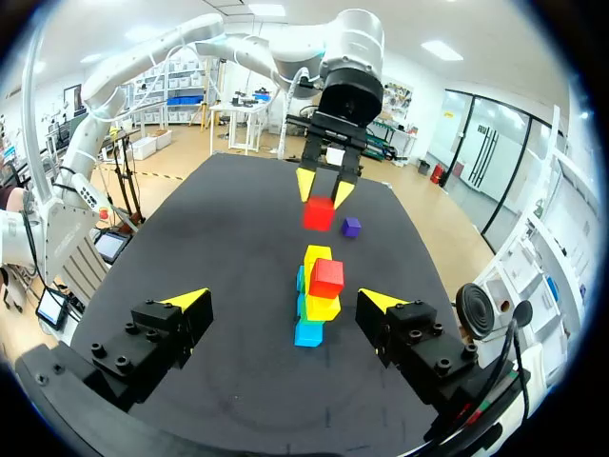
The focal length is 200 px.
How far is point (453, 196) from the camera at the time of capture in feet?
9.864

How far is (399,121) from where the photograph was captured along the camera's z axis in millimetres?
3490

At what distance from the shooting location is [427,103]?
10.136ft

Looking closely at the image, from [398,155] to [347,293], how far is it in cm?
438.4

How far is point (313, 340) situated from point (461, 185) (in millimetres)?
4553

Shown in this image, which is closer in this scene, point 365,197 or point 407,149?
point 365,197

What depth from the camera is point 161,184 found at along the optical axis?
1773 millimetres

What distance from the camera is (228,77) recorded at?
3147 mm

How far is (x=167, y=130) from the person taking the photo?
259.2 cm

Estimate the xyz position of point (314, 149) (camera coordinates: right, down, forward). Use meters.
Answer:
(0.027, -0.089, 0.235)

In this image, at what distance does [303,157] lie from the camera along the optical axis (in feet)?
0.762

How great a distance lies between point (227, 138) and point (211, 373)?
3447 mm

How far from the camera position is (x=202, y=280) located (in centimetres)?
28.5

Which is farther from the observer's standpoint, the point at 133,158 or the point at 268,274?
the point at 133,158

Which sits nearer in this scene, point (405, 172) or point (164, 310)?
point (164, 310)

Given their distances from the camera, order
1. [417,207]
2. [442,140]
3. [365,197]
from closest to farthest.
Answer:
1. [365,197]
2. [417,207]
3. [442,140]

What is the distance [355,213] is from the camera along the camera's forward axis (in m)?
0.508

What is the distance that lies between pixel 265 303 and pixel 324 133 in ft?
0.806

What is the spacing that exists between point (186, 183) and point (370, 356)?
0.567m

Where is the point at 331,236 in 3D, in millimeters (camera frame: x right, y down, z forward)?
(83, 30, 422)

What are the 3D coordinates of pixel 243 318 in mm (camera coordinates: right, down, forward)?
(-69, 134, 252)

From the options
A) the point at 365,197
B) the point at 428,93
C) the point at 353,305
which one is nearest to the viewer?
the point at 353,305

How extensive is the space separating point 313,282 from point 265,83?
4.130 m
